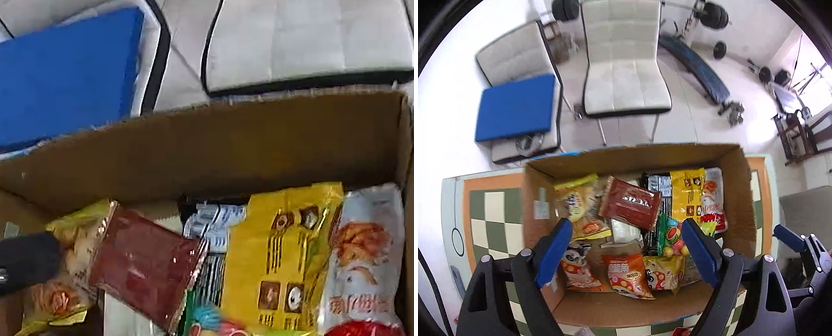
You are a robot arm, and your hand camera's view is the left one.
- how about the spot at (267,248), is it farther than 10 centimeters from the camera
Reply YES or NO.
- YES.
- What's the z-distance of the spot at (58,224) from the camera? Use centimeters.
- Roughly 34.7 centimeters.
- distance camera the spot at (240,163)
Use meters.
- Roughly 0.260 meters.
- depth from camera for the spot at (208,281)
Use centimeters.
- Roughly 25.6 centimeters.
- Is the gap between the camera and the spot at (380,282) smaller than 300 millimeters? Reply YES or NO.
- YES.
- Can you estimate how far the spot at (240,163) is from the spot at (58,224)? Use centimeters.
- Roughly 19.0 centimeters.
